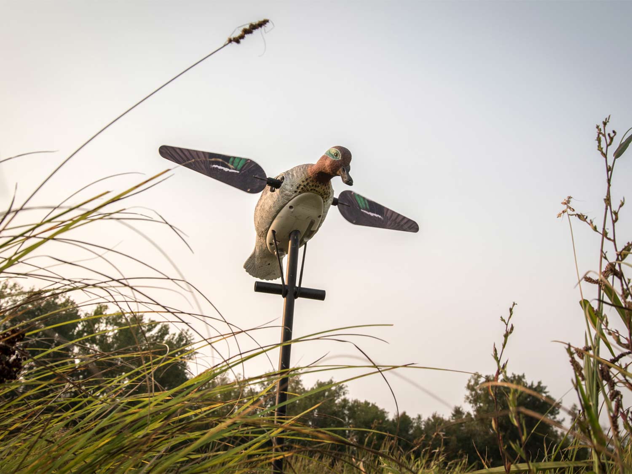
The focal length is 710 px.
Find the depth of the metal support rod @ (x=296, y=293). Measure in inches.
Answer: ~53.0 in.
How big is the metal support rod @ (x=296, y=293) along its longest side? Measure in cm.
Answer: ~13.5 cm.
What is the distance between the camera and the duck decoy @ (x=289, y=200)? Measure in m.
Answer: ~1.420 m.
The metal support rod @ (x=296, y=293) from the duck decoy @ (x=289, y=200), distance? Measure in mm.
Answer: ~195 mm.
